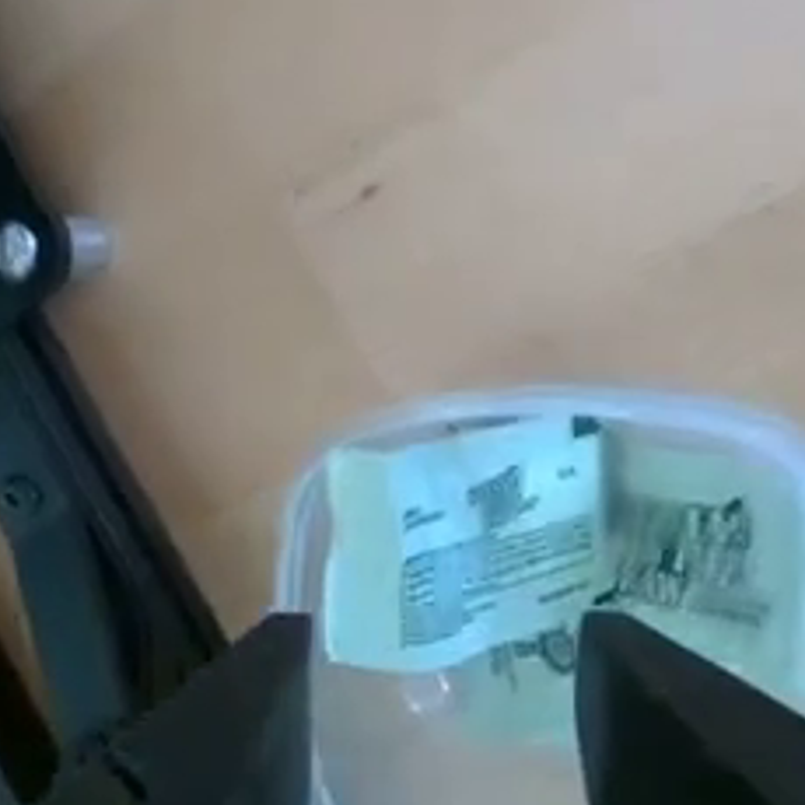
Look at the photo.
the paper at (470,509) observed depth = 18.1 centimeters.
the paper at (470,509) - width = 4.5 centimeters.
